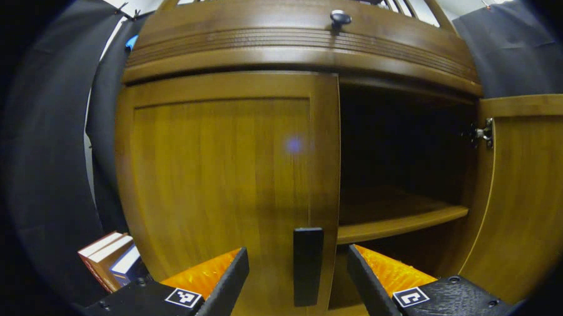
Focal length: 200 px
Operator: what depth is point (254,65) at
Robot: Roughly 18.2 cm from the viewpoint.
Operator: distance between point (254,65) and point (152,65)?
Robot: Best guess: 12.8 cm.
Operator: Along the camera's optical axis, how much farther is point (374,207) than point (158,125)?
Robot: 12.0 cm, approximately.
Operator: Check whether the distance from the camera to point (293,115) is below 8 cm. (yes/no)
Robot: No
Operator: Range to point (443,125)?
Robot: About 27.5 cm from the camera.
